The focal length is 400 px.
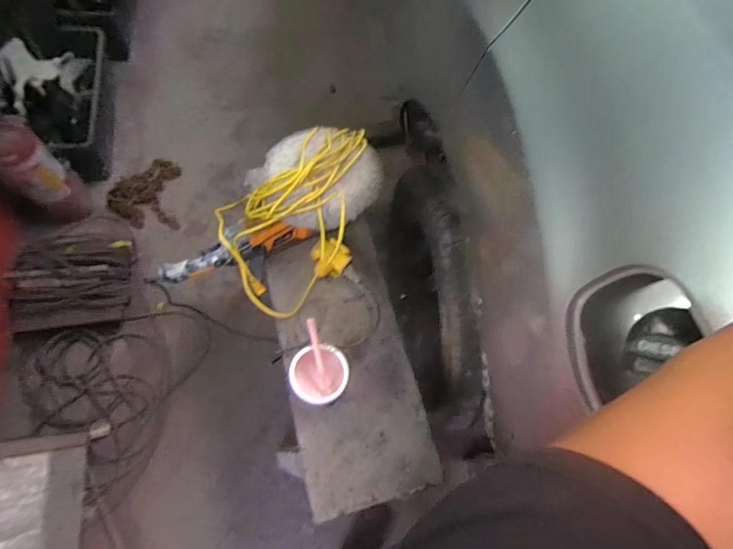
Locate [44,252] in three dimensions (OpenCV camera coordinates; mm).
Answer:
(-966, -67, 1204)

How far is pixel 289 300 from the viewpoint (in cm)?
84.4

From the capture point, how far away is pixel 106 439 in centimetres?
117.1

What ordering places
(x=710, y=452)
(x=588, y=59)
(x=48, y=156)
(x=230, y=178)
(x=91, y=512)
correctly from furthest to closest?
(x=230, y=178), (x=48, y=156), (x=91, y=512), (x=588, y=59), (x=710, y=452)

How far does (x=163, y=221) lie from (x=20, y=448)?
812 millimetres

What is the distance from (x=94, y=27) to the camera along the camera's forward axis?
1.687 meters

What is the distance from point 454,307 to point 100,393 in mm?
1122

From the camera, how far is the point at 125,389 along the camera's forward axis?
1301 mm

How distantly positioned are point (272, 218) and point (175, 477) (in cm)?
101.4

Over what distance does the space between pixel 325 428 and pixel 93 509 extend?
0.902m

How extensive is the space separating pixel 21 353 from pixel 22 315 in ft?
0.590

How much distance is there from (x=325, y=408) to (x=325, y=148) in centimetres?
50.4

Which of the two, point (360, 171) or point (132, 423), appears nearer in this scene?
point (360, 171)

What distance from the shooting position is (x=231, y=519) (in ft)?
4.073

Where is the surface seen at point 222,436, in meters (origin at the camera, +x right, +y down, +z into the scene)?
(-0.481, 0.540, 1.342)

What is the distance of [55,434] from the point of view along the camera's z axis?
44.70 inches

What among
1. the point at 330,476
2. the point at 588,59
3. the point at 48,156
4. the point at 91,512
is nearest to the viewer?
the point at 588,59

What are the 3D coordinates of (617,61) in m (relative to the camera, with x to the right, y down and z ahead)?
(0.237, -0.200, 0.378)

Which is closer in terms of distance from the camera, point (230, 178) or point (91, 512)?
point (91, 512)

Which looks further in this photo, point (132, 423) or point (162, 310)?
point (162, 310)

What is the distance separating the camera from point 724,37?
12.39 inches

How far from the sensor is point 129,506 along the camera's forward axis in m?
1.218

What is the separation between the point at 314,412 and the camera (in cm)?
75.5
